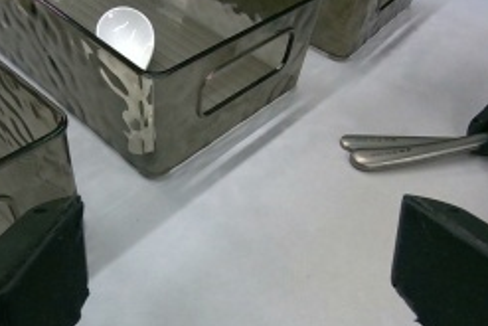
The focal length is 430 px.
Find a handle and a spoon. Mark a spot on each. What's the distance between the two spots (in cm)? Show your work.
Handle: at (372, 161), depth ~ 27.7 cm
Spoon: at (125, 26), depth ~ 32.0 cm
Gap across the image ~ 19.7 cm
Depth gap = 32.0 - 27.7 = 4.3 cm
Distance = sqrt(gap across the image**2 + depth gap**2) = sqrt(19.7**2 + 4.3**2) = 20.2 cm
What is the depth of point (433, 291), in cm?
8.6
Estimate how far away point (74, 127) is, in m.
0.280
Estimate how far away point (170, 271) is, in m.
0.220
